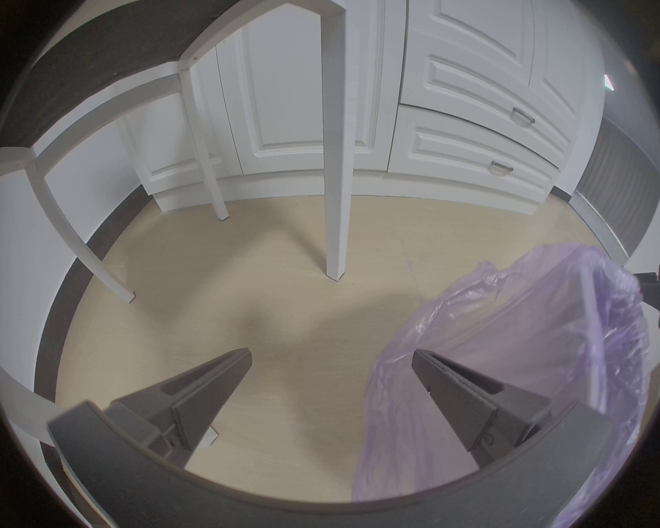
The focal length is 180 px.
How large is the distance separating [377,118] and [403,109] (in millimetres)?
68

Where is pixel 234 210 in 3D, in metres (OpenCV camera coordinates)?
(-0.284, -0.161, 0.481)

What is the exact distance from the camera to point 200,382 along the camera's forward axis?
0.173 ft

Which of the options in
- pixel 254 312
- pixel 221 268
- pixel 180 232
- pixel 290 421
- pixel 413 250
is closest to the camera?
pixel 290 421

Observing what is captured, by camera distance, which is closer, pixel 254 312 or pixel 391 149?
pixel 254 312

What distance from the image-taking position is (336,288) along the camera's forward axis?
31.7cm

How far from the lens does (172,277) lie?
32.8 cm

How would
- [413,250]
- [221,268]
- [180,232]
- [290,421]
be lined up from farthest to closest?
1. [180,232]
2. [413,250]
3. [221,268]
4. [290,421]

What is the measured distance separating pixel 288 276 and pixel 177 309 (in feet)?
0.780

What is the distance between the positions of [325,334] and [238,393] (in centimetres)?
15.8

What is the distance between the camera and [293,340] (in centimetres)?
25.7

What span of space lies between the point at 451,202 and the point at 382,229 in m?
0.334

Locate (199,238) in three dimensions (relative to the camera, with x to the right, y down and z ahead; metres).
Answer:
(-0.348, -0.070, 0.409)

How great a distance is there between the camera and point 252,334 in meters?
0.259

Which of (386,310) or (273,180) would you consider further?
(273,180)

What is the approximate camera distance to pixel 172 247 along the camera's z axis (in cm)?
39.0

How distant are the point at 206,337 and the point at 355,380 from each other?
9.84 inches

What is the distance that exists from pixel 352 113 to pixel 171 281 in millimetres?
461

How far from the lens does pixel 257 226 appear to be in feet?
1.416

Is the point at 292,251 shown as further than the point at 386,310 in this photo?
Yes

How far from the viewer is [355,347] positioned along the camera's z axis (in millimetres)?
251

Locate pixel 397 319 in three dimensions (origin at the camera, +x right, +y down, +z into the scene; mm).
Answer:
(113, 92, 277)

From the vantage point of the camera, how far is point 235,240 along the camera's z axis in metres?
0.398
